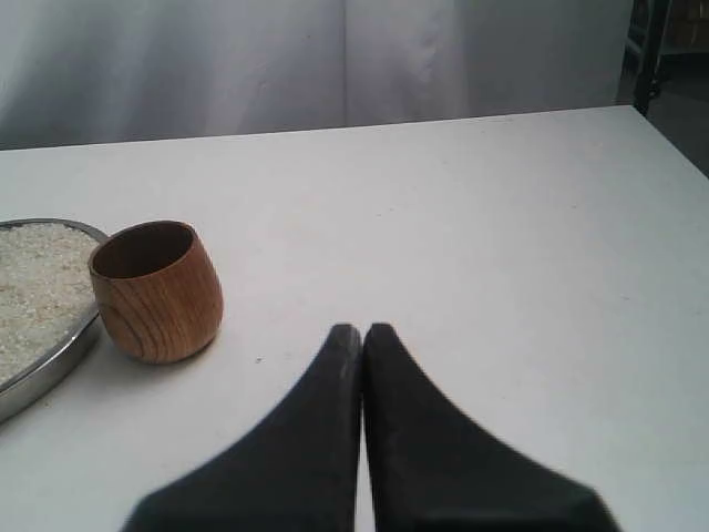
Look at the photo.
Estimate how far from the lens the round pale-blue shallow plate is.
No round pale-blue shallow plate in view
Where in the image do you see the cup, and how far from the camera (in mm)?
[156, 293], 329 mm
Which is closer: the spot at [42, 165], the spot at [616, 311]?
The spot at [616, 311]
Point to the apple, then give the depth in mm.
No apple in this image
